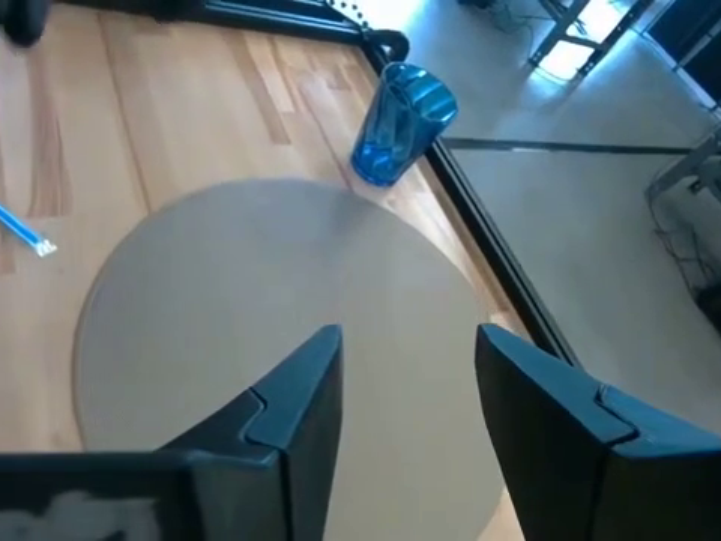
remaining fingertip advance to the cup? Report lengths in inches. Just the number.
16.6
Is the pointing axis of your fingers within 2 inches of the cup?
yes
